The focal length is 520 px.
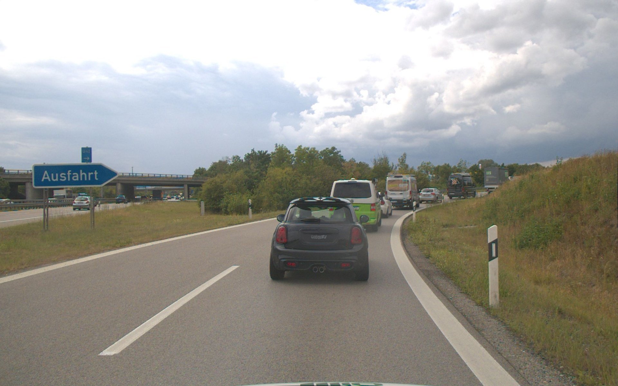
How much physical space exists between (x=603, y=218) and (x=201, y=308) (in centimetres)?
1102

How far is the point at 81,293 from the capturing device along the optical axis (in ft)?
26.2

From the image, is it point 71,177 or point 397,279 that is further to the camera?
point 71,177

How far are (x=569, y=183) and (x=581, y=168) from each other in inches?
37.8

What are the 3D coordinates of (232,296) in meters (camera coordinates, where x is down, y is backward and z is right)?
(1.50, -7.66, -1.20)

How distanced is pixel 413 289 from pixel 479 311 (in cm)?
145

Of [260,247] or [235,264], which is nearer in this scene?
[235,264]

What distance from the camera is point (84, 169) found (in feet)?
73.1

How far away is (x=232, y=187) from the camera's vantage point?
5660 centimetres

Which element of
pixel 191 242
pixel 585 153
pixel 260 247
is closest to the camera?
pixel 260 247

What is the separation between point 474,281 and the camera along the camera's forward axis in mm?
8628

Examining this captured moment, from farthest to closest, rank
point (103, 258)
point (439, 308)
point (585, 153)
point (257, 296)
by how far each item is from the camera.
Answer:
1. point (585, 153)
2. point (103, 258)
3. point (257, 296)
4. point (439, 308)

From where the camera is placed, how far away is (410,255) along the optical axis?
1301 cm

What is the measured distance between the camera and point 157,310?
22.5ft

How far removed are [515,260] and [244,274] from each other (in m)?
7.27

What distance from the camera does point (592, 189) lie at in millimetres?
15778

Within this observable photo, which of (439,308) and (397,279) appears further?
(397,279)

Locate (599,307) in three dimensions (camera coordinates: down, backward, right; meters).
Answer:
(1.83, -8.45, 4.65)

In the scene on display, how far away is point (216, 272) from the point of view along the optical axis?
32.7 feet

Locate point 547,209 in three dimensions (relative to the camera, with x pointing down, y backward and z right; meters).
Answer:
(0.64, -17.83, 8.01)

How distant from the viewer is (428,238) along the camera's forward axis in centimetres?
1619

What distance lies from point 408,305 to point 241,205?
40.4 metres

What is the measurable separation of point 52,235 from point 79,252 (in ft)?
20.1
